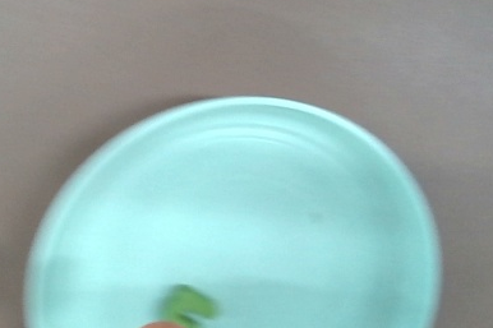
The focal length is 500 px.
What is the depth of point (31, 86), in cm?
22.6
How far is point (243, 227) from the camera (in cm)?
25.1
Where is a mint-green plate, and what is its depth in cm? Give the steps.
Position in the image: (265, 203)
Endpoints: (42, 223), (438, 281)
Span in pixels = √((438 - 42)² + (281 - 223)²) = 400 px
Real span ≈ 19.3 cm
Distance = focal length × real span / span in pixels = 500 × 19.3 / 400 = 24.1 cm
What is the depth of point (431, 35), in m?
0.24
